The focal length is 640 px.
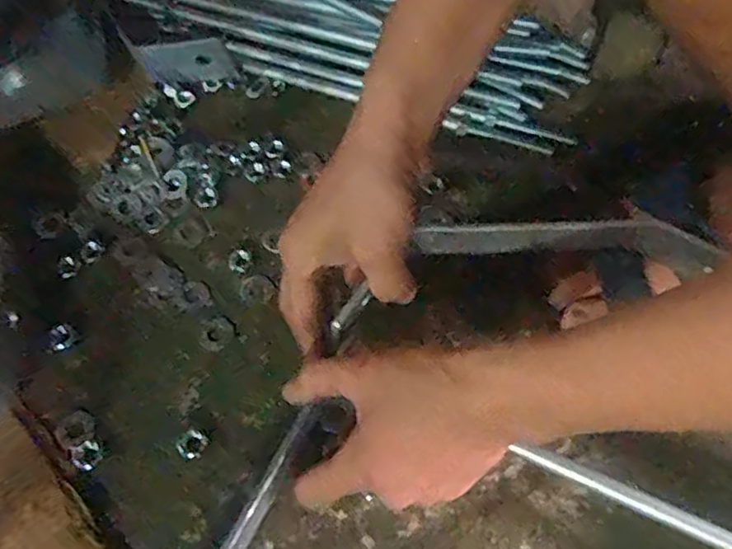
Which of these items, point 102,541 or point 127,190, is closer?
point 102,541

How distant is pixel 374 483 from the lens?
0.36m

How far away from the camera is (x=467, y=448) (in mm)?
351

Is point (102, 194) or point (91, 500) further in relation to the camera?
point (102, 194)

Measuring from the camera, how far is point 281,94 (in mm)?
600

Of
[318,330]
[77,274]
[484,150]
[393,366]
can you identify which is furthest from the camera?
[484,150]

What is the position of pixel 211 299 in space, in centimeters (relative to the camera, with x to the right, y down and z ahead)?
(-11.8, 1.9, 49.0)

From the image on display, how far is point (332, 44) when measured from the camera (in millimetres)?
598

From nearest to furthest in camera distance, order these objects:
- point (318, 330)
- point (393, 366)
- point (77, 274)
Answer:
point (393, 366), point (318, 330), point (77, 274)

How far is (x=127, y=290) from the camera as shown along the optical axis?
0.48 m

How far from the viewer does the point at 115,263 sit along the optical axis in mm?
493

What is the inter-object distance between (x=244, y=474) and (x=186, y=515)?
0.141ft

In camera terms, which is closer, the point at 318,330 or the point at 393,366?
the point at 393,366

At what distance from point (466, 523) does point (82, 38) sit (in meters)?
0.51

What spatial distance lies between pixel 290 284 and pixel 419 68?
0.484 ft

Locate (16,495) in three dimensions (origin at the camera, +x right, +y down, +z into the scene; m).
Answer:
(-0.213, 0.135, 0.390)

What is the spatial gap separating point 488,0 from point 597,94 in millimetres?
277

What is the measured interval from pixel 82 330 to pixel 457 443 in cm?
28.5

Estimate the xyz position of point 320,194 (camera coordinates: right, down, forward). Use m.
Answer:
(-0.027, -0.048, 0.379)

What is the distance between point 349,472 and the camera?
0.36 m

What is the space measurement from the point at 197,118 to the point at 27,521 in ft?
1.15

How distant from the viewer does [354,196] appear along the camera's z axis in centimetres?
37.0

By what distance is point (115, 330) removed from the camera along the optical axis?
0.47m
